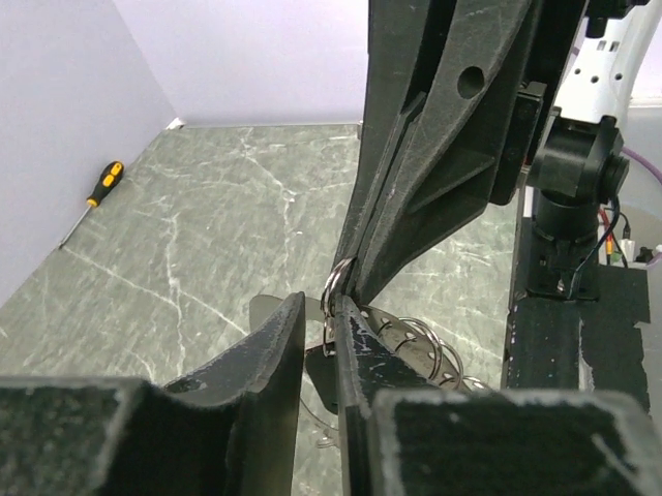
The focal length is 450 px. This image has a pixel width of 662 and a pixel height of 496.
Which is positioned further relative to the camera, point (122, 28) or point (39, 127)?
point (122, 28)

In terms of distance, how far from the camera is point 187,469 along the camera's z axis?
39 millimetres

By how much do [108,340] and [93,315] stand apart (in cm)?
5.8

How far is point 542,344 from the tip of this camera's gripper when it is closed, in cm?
35.8

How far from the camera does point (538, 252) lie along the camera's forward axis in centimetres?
49.0

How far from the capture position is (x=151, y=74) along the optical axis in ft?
2.952

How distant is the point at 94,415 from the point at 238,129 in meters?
0.873

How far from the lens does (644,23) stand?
37.3 cm

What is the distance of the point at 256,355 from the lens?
9.2 cm

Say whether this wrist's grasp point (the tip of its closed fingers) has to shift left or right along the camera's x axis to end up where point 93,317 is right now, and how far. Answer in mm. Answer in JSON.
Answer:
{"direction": "left", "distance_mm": 318}

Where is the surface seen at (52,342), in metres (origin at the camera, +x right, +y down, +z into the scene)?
(-0.370, 0.126, 0.594)

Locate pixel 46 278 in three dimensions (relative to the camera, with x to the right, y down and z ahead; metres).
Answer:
(-0.439, 0.047, 0.690)

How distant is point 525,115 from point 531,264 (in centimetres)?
36.2

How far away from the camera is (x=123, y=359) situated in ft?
1.793

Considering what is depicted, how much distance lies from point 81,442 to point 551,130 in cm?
45.6

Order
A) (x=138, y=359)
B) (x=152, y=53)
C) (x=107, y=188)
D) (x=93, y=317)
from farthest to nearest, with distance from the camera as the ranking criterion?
(x=152, y=53), (x=107, y=188), (x=93, y=317), (x=138, y=359)

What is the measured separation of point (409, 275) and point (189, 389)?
1.534 ft

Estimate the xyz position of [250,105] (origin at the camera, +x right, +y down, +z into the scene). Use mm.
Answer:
(-158, -282, 889)

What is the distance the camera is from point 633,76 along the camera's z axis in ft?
1.272

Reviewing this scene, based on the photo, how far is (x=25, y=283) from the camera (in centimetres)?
69.5

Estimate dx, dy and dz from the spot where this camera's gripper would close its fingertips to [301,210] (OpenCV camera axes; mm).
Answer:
(-39, -73, 505)

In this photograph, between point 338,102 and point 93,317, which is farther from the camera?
point 338,102

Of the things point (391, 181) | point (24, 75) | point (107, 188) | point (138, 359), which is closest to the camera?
point (391, 181)

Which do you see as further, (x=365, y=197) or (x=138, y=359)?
(x=138, y=359)

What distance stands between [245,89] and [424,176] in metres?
0.795

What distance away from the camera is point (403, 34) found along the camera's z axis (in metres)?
0.142

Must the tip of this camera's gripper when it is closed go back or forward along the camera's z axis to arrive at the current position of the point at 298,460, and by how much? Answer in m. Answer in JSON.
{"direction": "forward", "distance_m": 0.264}
